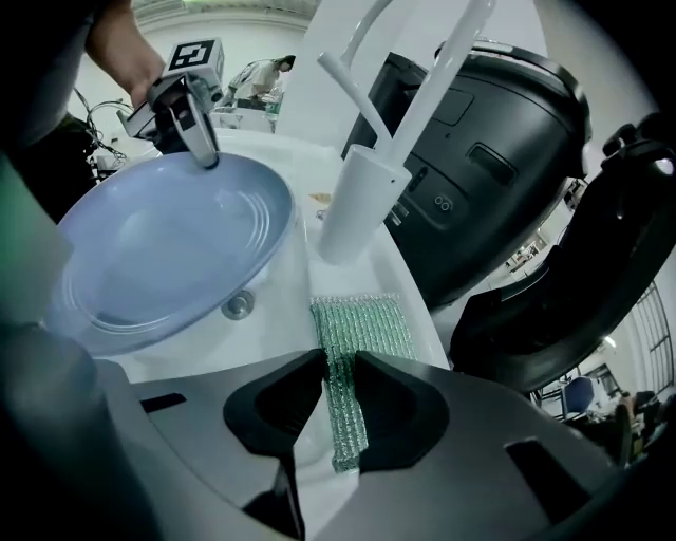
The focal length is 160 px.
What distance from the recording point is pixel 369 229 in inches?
5.55

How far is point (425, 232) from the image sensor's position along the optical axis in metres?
0.430

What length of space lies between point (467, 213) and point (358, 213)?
374 mm

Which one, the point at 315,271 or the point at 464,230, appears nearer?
the point at 315,271

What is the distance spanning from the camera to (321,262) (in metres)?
0.176

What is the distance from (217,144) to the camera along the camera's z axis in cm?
15.7

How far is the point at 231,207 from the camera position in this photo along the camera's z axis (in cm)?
16.3

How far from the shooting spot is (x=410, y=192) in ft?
1.485

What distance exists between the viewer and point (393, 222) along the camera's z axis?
0.527 metres

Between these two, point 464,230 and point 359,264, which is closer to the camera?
point 359,264

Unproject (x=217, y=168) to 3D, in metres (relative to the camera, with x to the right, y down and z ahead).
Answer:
(-0.156, -0.137, 0.155)

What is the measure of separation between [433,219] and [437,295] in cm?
24.1

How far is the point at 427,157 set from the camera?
378 millimetres

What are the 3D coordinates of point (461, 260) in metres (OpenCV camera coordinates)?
(0.329, -0.036, 0.365)

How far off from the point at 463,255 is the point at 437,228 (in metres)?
0.100

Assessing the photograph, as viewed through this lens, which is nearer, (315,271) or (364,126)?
(315,271)

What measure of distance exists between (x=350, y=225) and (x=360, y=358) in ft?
0.347

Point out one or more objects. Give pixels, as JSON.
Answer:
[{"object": "scrubber", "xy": [364, 333]}]
